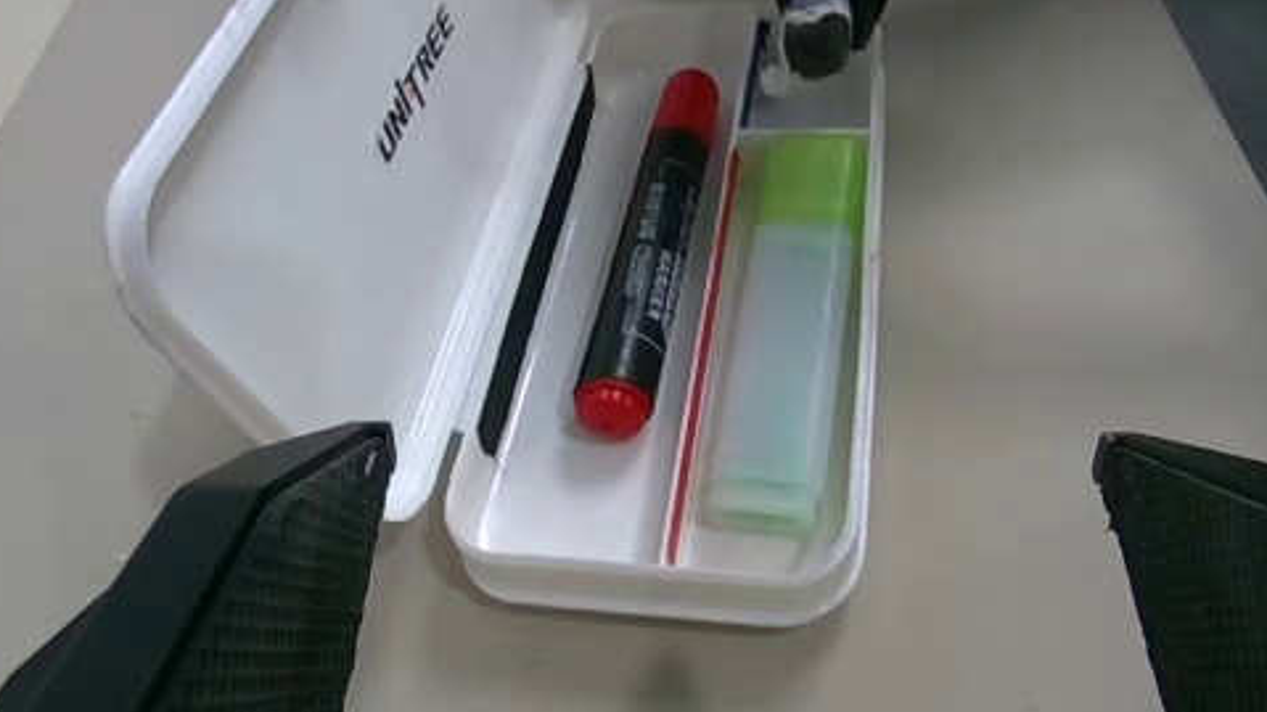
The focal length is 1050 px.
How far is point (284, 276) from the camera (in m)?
0.191
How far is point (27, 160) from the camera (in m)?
0.369
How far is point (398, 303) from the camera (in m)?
0.229
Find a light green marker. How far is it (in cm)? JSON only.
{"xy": [792, 329], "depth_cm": 25.1}
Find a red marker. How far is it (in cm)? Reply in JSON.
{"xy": [641, 260], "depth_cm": 25.8}
